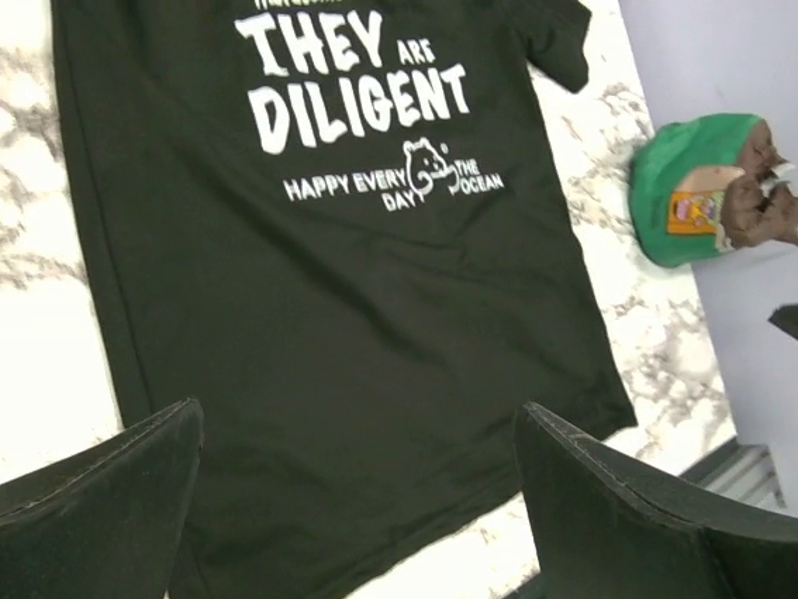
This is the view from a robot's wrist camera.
**Question:** In the photo, does the black cloth seen at column 330, row 245 appear to the left of the hand?
(1) No (2) Yes
**Answer:** (2) Yes

**Question:** how far is the black cloth seen at column 330, row 245 in front of gripper along the direction its pointing
(1) 6.3 centimeters (2) 3.3 centimeters (3) 12.1 centimeters (4) 23.1 centimeters
**Answer:** (4) 23.1 centimeters

